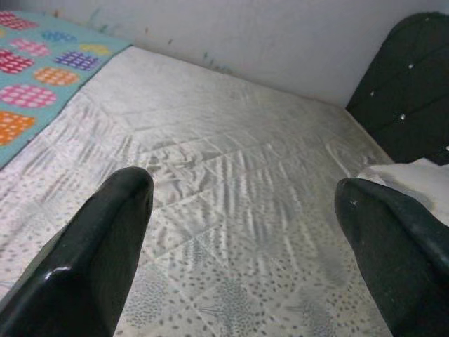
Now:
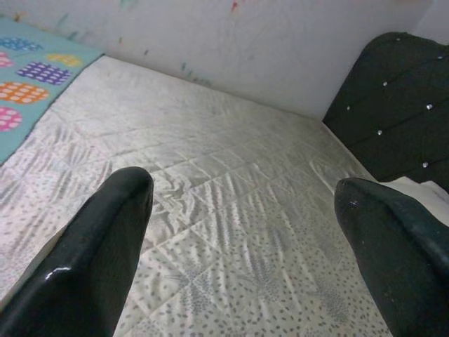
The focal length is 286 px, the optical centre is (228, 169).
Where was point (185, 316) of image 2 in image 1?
[186, 264]
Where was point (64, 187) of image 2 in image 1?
[88, 154]
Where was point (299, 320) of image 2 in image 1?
[295, 279]
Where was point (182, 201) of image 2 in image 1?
[193, 171]
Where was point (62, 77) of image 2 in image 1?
[92, 64]
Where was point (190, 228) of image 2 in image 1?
[198, 194]
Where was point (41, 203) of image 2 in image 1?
[68, 165]
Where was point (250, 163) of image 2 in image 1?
[264, 143]
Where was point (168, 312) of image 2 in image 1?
[171, 258]
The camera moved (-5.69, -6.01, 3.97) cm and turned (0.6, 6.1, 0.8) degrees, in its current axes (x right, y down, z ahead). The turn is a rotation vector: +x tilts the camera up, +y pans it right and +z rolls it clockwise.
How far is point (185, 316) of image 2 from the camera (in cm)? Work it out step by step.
Match in image 1: (186, 264)
Lens distortion: small
Corrected for the turn = (186, 264) rotated by (-0.6, -6.1, -0.8) degrees = (155, 270)
Disparity in y = 270 - 316 = -46 px
Pixels from centre = 270 - 169 = 101 px
Depth = (focal length * move down - pixels from centre * move ahead) / disparity = (286 * (-6.01) - 101 * 3.97) / (-46) = (-1718.86 - 400.97) / (-46) = -2119.83 / (-46) = 46.1 cm
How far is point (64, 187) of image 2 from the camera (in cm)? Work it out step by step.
Match in image 1: (88, 154)
Lens distortion: small
Corrected for the turn = (88, 154) rotated by (-0.6, -6.1, -0.8) degrees = (48, 158)
Disparity in y = 158 - 187 = -29 px
Pixels from centre = 158 - 169 = -11 px
Depth = (focal length * move down - pixels from centre * move ahead) / disparity = (286 * (-6.01) - (-11) * 3.97) / (-29) = (-1718.86 - (-43.67)) / (-29) = -1675.19 / (-29) = 57.8 cm
